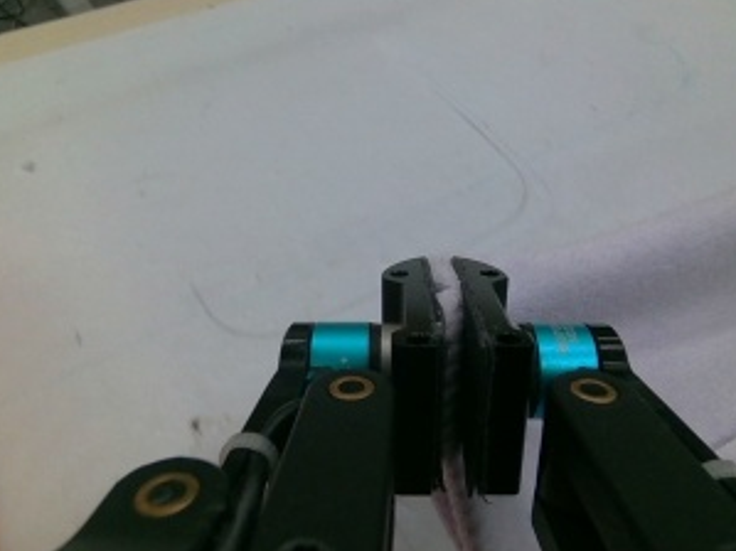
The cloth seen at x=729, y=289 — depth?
193 millimeters
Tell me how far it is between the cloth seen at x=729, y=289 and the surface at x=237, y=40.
272 millimeters
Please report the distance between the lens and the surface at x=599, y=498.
57 millimeters
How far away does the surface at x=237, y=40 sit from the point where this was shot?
302 millimeters
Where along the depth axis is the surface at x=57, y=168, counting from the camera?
243 millimeters
